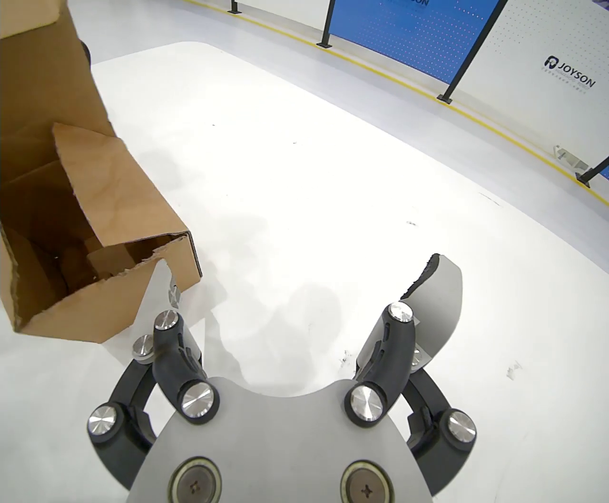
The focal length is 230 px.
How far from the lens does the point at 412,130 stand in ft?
5.272

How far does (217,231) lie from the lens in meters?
0.216

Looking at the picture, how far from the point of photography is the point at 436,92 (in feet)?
6.476

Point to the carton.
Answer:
(127,197)

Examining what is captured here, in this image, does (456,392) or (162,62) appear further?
(162,62)

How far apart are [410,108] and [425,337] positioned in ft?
7.537

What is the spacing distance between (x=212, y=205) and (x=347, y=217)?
0.453ft

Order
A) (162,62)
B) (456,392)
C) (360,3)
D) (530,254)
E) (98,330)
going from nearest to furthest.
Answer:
(98,330) → (456,392) → (530,254) → (162,62) → (360,3)

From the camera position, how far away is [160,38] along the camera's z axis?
2.096 meters

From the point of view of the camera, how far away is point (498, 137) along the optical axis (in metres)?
1.753

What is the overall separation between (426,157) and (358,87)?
203.8cm

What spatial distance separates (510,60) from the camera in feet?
4.901

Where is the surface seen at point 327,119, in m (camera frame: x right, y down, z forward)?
(0.058, -0.196, 0.343)

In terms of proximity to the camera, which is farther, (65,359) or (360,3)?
(360,3)

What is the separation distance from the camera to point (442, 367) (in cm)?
17.3

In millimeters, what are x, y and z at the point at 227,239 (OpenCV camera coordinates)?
(-57, -8, 212)

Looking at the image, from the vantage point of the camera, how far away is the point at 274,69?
191.6 cm

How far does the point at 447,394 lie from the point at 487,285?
0.401 feet
